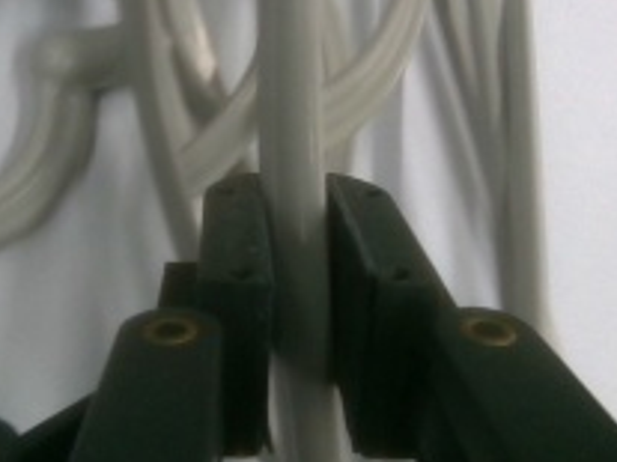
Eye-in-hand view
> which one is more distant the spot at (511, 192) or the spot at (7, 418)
The spot at (511, 192) is the more distant one.
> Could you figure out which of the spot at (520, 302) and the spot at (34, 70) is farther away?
Looks like the spot at (520, 302).
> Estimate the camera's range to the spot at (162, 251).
About 13.8 cm.
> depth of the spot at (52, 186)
Its depth is about 12.5 cm.
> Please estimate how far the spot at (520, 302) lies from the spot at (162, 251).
About 13.2 cm apart.
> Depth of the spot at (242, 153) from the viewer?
I'd estimate 13.9 cm.
